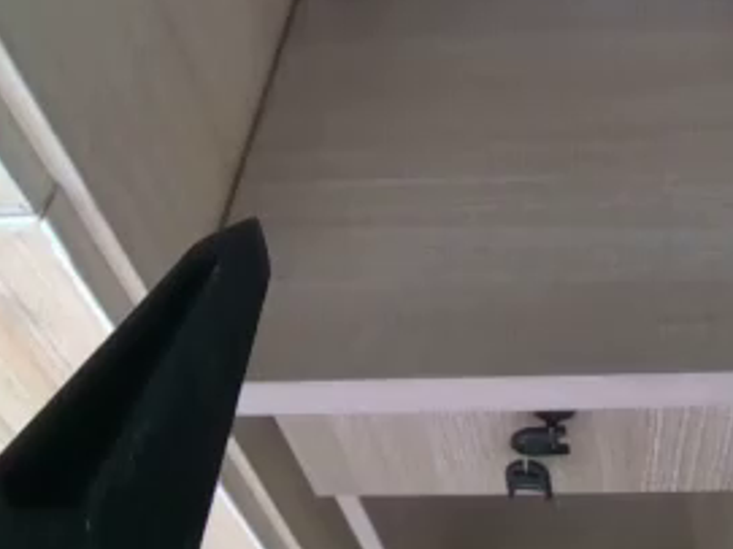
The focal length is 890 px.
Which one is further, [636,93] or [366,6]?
[366,6]

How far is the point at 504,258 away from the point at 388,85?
157 millimetres

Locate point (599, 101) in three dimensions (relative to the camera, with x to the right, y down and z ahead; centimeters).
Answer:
(13.7, -10.0, 50.2)

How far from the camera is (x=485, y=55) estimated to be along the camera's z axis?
21.42 inches

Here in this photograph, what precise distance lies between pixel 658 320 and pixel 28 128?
0.275 meters

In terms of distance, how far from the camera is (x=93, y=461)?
94 mm

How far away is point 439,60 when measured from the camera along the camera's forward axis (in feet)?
1.803

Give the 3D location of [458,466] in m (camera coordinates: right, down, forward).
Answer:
(0.053, 0.107, 0.482)

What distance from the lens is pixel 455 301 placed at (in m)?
0.431

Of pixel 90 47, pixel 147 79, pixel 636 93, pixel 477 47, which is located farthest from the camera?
pixel 477 47

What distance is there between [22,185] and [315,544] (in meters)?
0.360

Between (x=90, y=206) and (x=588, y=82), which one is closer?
(x=90, y=206)

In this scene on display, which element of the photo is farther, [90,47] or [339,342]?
[339,342]

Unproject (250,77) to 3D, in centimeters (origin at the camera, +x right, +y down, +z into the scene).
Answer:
(-6.4, -11.4, 53.6)

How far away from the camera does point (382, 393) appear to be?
41.6 cm

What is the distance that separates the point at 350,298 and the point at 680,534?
610 mm

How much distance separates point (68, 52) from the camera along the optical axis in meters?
0.360

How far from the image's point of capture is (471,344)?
41.4cm

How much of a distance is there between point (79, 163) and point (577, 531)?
2.340 feet

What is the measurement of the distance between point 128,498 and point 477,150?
42.2cm

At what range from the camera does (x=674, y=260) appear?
0.420 meters

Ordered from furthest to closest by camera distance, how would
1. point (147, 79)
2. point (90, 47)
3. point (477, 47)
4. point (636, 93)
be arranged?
point (477, 47), point (636, 93), point (147, 79), point (90, 47)

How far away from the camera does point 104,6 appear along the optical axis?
383 mm
